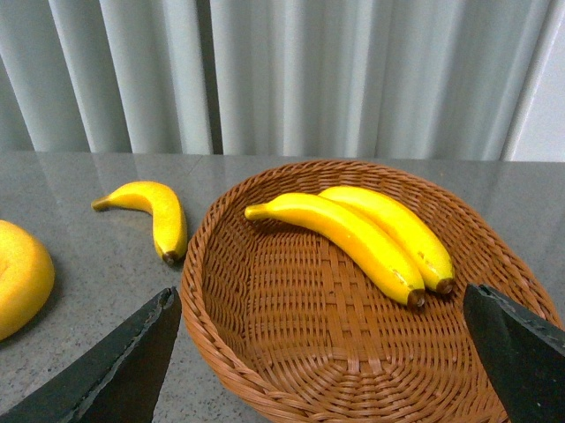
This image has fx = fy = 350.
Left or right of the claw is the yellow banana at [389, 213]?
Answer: Hmm, right.
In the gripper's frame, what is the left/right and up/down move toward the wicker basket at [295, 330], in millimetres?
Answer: You'd move 1 mm to the right and 145 mm down.
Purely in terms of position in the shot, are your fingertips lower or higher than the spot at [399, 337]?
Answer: In the shot, the fingertips appear higher than the spot at [399, 337].
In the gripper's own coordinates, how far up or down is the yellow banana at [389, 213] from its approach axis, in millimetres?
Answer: In the tool frame, the vertical correction needed to align with the yellow banana at [389, 213] is 109 mm down.
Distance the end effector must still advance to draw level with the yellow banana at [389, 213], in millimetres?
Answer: Approx. 238 mm.
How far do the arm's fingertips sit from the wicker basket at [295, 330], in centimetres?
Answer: My estimate: 18.6 cm.
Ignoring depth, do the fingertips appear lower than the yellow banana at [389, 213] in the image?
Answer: Yes.
